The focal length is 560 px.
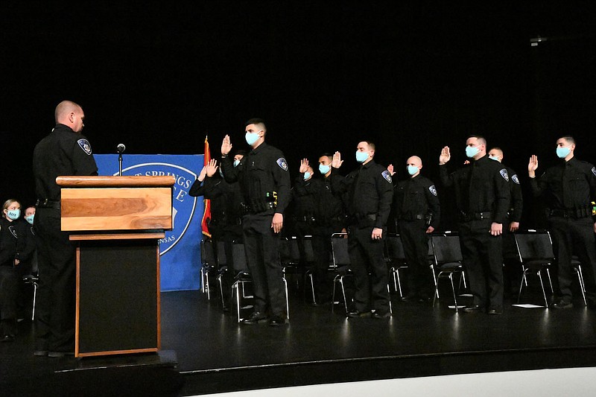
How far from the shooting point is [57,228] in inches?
150

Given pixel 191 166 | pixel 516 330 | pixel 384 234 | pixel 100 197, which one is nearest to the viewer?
pixel 100 197

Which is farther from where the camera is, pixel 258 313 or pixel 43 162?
pixel 258 313

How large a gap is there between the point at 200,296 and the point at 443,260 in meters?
3.17

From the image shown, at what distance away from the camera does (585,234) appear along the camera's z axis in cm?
613

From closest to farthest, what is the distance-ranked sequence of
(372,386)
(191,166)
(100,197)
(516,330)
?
(100,197) < (372,386) < (516,330) < (191,166)

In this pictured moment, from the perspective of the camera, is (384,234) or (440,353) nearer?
(440,353)

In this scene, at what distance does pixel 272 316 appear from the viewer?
5.19 m

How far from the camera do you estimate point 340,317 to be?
18.6ft

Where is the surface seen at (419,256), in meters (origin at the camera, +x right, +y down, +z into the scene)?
(1.50, 0.72, 6.98)

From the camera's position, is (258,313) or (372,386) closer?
(372,386)

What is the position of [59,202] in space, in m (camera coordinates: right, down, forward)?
(-1.63, 0.03, 3.85)

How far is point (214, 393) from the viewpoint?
134 inches

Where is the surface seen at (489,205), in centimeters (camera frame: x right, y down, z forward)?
(198, 8, 585)

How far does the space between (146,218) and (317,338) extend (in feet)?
6.82

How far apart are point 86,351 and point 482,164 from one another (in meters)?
4.44

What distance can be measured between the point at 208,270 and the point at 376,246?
2.75 m

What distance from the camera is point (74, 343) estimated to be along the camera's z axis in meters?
3.89

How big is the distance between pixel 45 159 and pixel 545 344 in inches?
150

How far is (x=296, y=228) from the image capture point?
7.97 m

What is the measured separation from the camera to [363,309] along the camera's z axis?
5.72 m

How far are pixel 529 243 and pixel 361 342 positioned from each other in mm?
3366

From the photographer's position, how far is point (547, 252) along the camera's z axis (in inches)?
264
